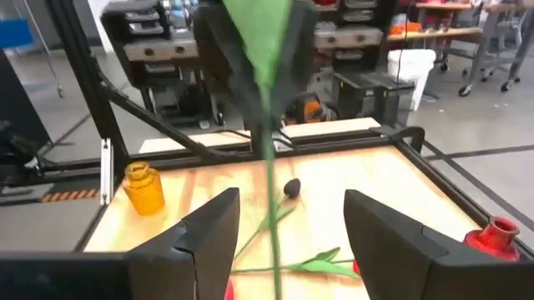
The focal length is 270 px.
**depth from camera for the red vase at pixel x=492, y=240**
Estimated at 33.2 cm.

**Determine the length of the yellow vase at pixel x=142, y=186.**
It's 11.2 cm long.

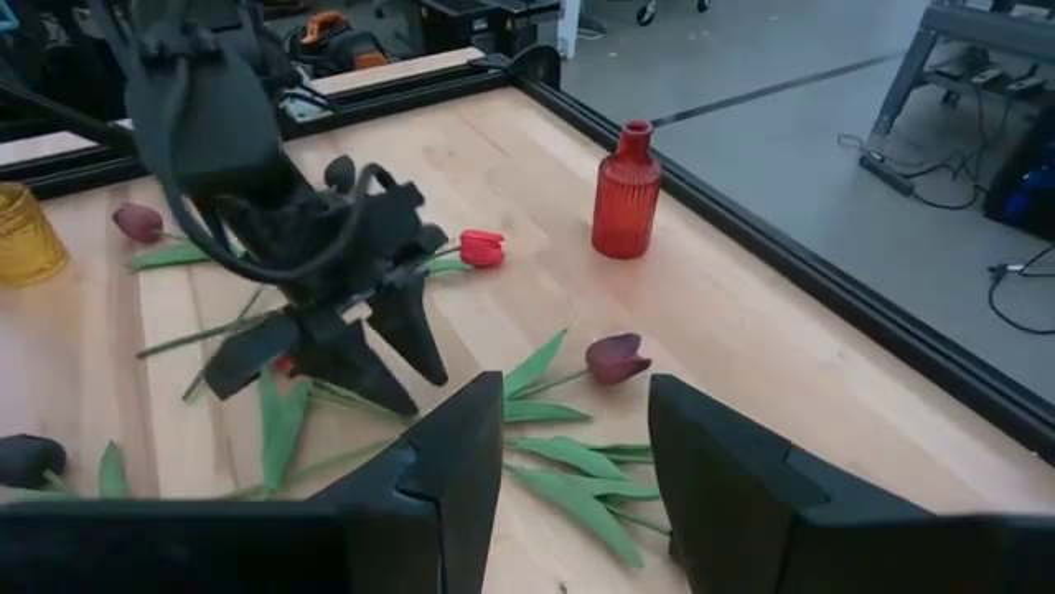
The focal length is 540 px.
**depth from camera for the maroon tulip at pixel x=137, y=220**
Estimated at 53.8 cm.

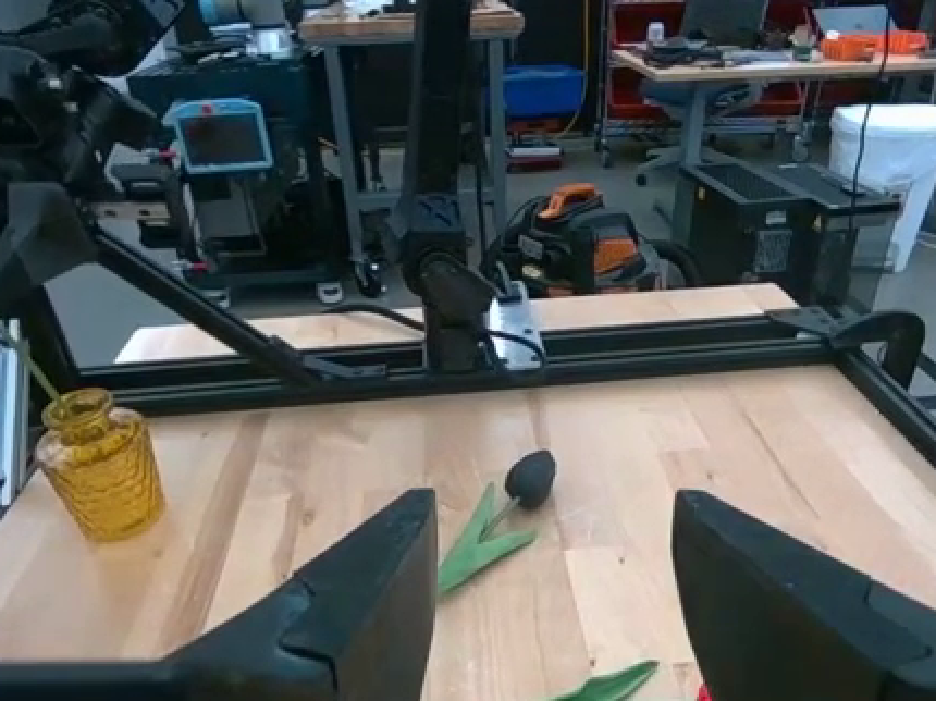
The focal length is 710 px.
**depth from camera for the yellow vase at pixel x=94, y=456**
Estimated at 48.0 cm.

